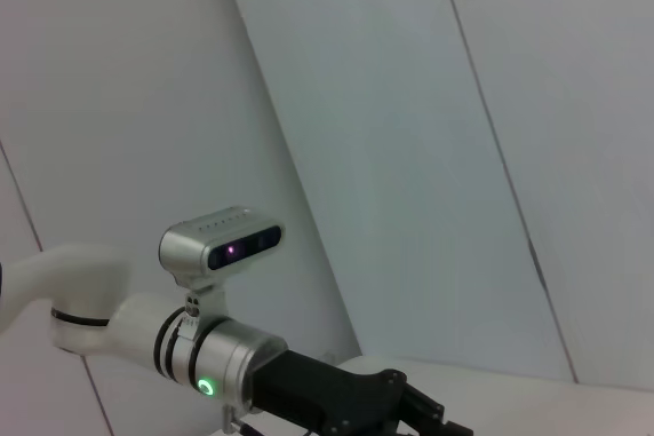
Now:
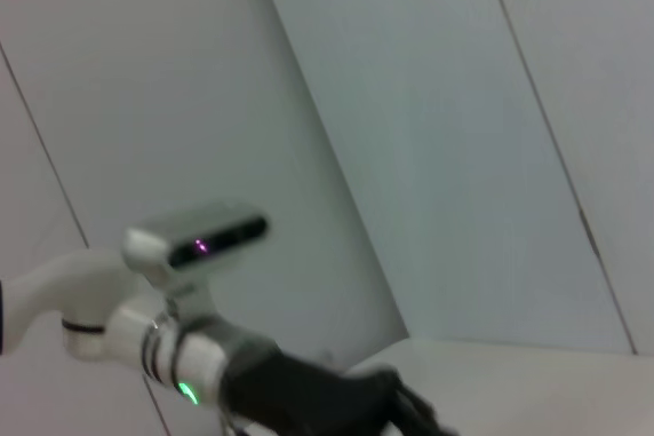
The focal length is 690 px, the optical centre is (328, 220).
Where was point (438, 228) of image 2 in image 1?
[395, 251]
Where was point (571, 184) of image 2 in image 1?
[523, 218]
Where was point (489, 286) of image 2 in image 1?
[442, 310]
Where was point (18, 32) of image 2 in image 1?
out of view
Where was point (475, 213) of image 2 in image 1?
[431, 239]
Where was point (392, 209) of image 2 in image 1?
[351, 230]
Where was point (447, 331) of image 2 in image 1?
[399, 351]
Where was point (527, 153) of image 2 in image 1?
[483, 186]
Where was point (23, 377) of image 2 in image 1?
out of view
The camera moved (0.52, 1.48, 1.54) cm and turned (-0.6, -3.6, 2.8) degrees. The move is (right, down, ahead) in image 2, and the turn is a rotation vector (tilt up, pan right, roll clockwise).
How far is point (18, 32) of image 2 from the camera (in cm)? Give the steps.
Match in image 1: out of view, so can't triangulate
Depth ≈ 87.8 cm
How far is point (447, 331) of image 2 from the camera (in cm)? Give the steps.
Match in image 1: (399, 351)
Lens distortion: small
Without the rotation = (399, 351) rotated by (0.6, 3.6, -2.8) degrees = (449, 340)
Parallax in y = 340 − 331 = 9 px, too small to triangulate
Depth ≈ 94.6 cm
